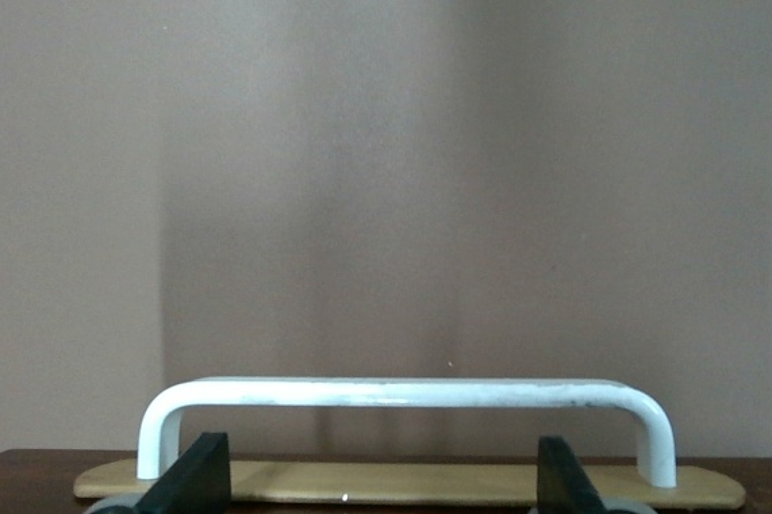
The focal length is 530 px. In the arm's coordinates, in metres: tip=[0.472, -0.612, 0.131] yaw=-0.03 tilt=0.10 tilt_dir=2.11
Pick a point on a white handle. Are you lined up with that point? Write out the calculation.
White handle: at (406, 396)
Going straight down, the gripper lands at: (383, 463)
Offset right in the picture ≈ 0.008 m
Offset up in the picture ≈ 0.023 m
Picture right, in the arm's axes = (cos(yaw), sin(yaw)) = (cos(-0.03), sin(-0.03)) = (1.000, -0.030)
Picture up, in the arm's axes = (-sin(yaw), cos(yaw)) = (0.030, 1.000)
Move = offset right × picture right + offset up × picture up = 0.008 × (1.000, -0.030) + 0.023 × (0.030, 1.000) = (0.009, 0.023) m
Target = tip + move = (0.472, -0.612) + (0.009, 0.023) = (0.481, -0.589) m
Length of the move = √(0.009² + 0.023²) = 0.025 m
Lined up (within 0.02 m)? 0.025 ≥ 0.02, so no
